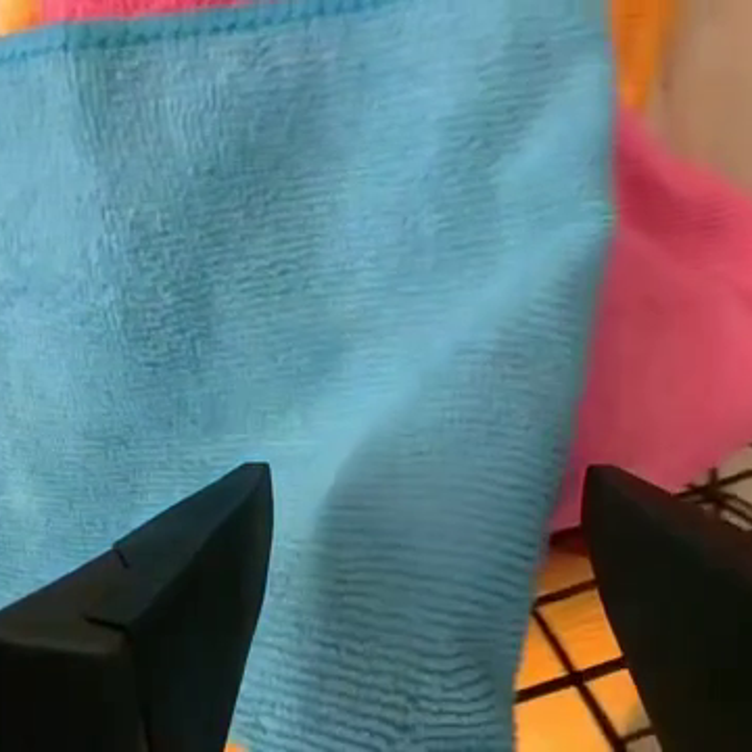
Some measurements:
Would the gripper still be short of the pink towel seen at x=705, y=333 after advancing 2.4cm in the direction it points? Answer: yes
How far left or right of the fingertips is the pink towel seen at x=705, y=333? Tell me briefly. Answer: Taken left-right from the claw, the pink towel seen at x=705, y=333 is located 6.6cm right.
